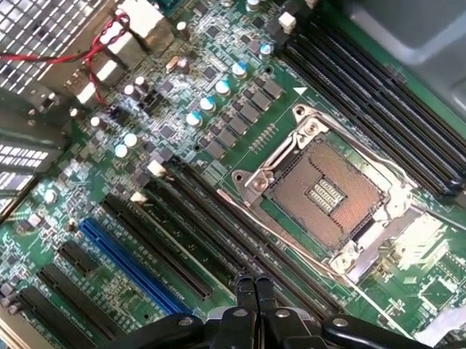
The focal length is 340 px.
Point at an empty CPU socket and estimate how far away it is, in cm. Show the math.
Position in the image: (323, 194)
Opposite edges: (291, 163), (362, 226)
Size in pixels = sqrt((362 - 291)^2 + (226 - 163)^2) = 95 px
Physical size ≈ 5.8 cm
Distance = focal length * physical size / size in pixels = 340 * 5.8 / 95 = 20.8 cm
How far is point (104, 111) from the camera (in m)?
0.216
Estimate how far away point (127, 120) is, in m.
0.216
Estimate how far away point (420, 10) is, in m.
0.168
